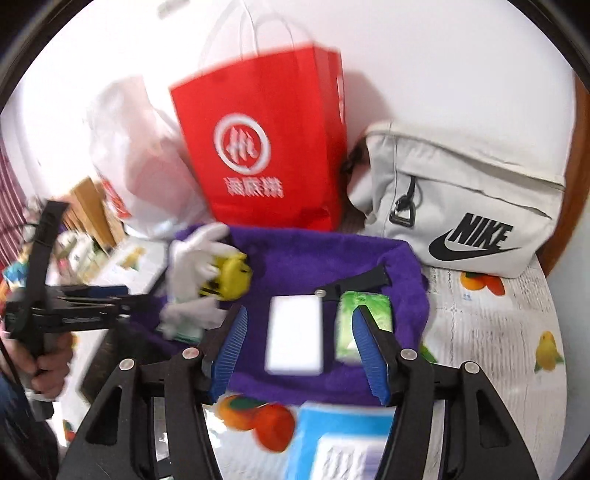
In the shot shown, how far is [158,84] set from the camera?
1.073 feet

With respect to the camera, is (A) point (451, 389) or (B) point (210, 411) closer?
(A) point (451, 389)

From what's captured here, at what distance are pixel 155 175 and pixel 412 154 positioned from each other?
15.27 inches

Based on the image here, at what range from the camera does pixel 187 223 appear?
38.6 cm

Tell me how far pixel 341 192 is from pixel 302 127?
125 mm

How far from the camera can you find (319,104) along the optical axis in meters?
0.210

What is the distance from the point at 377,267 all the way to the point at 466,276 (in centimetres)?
15.0

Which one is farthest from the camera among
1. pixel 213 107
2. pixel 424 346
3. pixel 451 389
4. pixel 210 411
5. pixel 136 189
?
pixel 136 189

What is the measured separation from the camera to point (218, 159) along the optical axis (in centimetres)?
30.1

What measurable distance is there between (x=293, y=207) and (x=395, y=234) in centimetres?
14.5

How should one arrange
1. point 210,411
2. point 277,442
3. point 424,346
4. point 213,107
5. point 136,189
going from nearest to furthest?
1. point 277,442
2. point 210,411
3. point 424,346
4. point 213,107
5. point 136,189

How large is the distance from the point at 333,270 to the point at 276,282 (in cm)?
7.7

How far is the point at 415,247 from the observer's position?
0.881 feet

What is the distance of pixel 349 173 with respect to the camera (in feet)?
1.094

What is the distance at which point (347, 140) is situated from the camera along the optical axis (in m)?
0.335

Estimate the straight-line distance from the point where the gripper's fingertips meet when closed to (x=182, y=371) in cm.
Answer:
7.9

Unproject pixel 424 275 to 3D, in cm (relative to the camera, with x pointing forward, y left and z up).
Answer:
(28.0, -17.3, -3.3)

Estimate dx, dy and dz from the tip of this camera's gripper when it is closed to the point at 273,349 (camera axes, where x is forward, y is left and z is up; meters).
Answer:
(0.071, 0.026, -0.056)

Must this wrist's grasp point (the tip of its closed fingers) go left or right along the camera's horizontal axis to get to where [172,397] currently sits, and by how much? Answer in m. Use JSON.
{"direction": "left", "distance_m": 0.039}

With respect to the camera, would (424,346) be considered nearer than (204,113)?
Yes

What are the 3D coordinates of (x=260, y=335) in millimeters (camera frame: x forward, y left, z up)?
(243, 44, -95)

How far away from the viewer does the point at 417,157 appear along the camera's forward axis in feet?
0.728

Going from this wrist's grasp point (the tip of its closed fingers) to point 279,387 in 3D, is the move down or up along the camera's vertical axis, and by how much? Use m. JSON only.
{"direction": "down", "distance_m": 0.082}

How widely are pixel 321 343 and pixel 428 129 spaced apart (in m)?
0.265

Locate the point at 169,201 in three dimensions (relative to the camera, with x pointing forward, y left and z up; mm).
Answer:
(348, 231, 88)

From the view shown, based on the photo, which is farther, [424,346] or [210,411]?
[424,346]

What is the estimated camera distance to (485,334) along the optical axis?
0.197 meters
